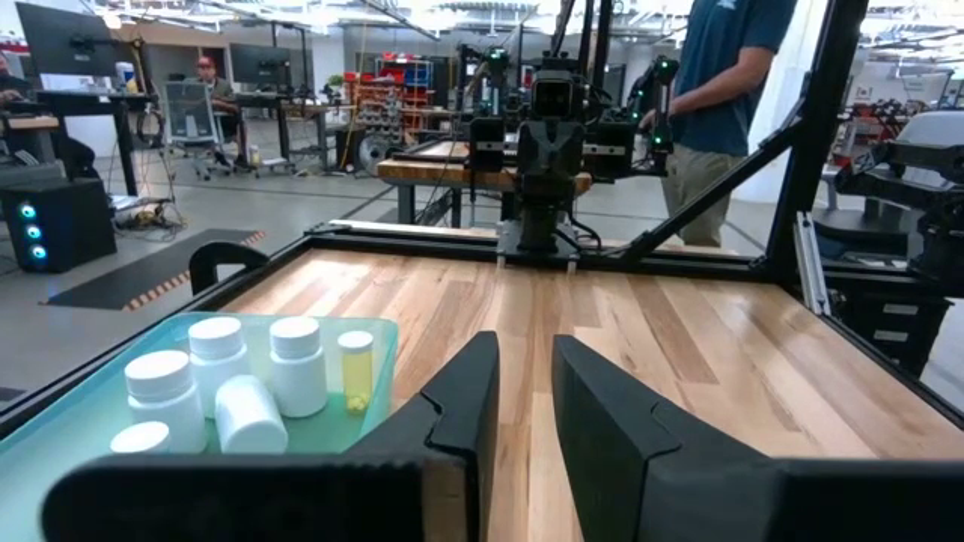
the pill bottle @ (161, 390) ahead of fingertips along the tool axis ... 17 cm
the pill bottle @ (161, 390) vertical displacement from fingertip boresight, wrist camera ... down 12 cm
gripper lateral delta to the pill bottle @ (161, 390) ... left 22 cm
